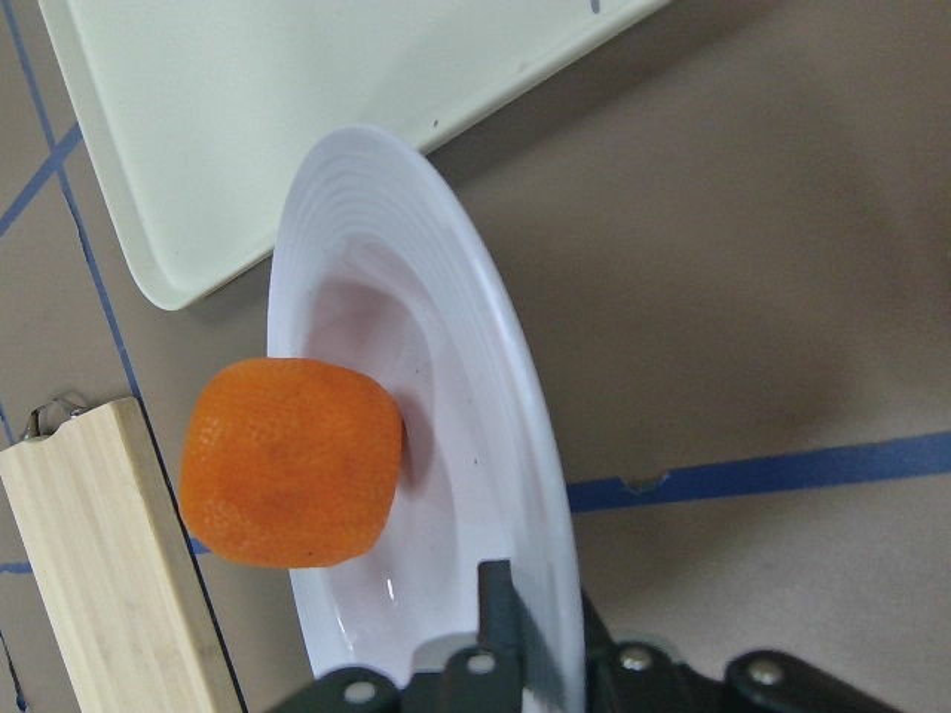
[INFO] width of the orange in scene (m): 0.06
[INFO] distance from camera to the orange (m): 0.20
